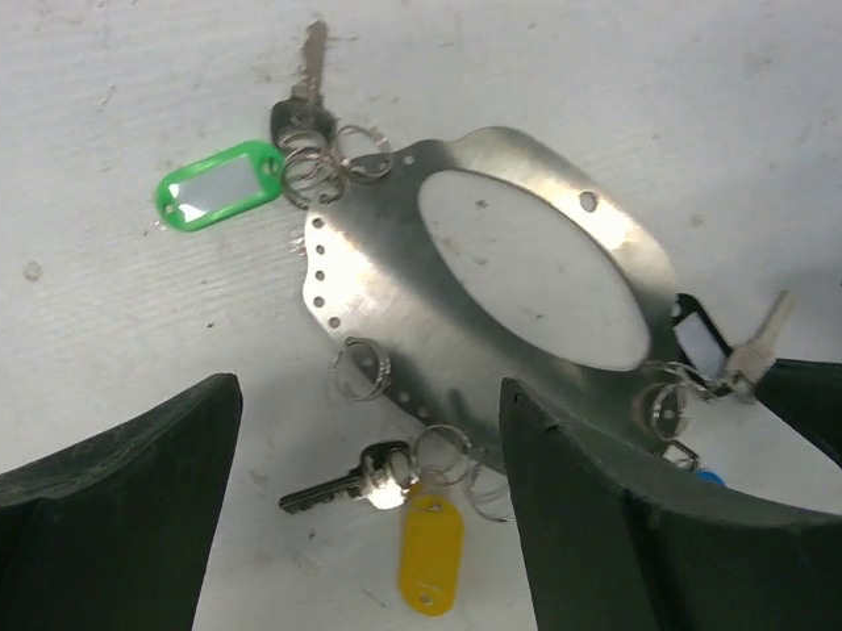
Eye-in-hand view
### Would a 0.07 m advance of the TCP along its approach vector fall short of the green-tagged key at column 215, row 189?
yes

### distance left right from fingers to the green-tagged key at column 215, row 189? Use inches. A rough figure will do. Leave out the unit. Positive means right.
-2

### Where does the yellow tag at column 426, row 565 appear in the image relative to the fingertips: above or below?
below

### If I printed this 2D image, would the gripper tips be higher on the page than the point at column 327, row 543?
yes

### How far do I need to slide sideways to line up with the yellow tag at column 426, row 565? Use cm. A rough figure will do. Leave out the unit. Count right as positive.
+2

